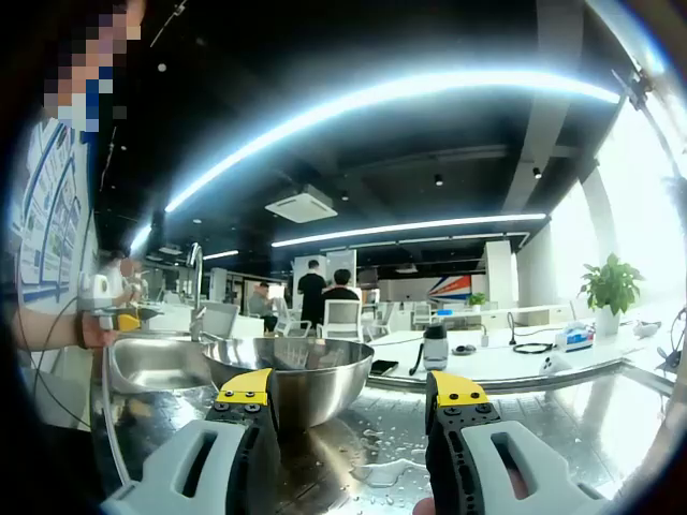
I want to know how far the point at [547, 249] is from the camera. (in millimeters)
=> Approximately 3250 millimeters.
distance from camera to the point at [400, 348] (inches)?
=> Its depth is about 34.6 inches.
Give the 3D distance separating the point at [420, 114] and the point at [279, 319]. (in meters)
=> They're about 3.264 meters apart.
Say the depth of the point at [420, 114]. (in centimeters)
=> Estimated at 187.9 centimeters.
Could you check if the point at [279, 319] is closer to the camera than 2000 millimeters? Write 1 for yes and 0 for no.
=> 0
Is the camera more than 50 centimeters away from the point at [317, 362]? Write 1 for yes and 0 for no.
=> 0
